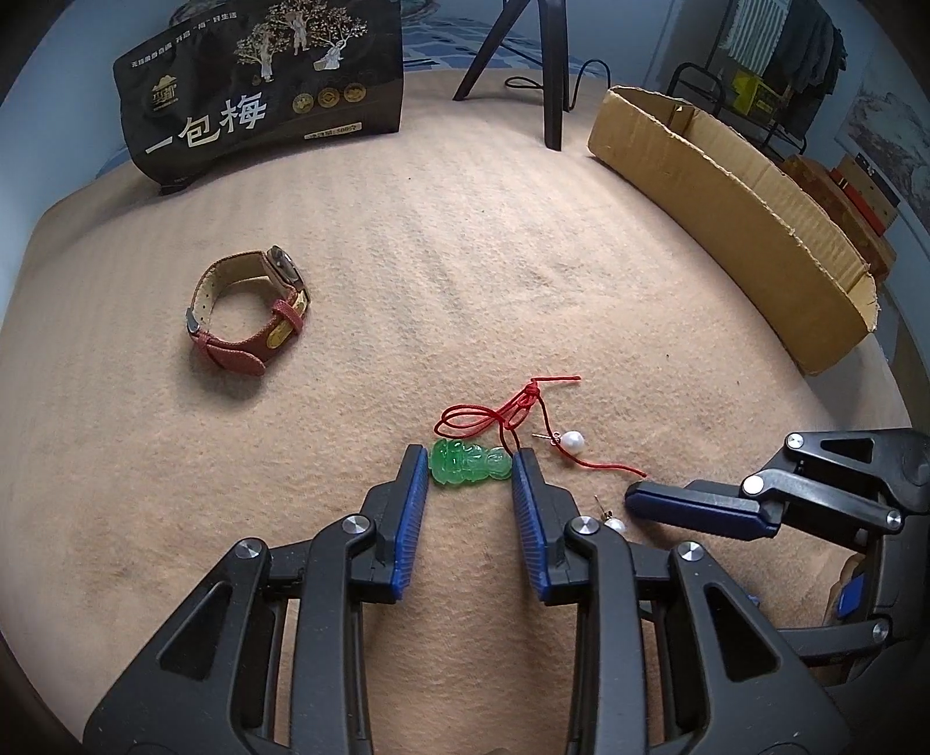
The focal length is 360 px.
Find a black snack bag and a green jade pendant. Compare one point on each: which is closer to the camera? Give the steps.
Black snack bag: pixel (262, 93), depth ≈ 17.2 cm
Green jade pendant: pixel (469, 463), depth ≈ 12.2 cm
Depths: 12.2 < 17.2
Answer: green jade pendant
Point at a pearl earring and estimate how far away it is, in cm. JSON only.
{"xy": [571, 440], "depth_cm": 12.5}
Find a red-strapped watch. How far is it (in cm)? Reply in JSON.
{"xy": [250, 314], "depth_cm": 14.4}
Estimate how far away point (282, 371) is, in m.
0.133
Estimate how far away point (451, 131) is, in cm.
24.6
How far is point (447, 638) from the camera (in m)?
0.092
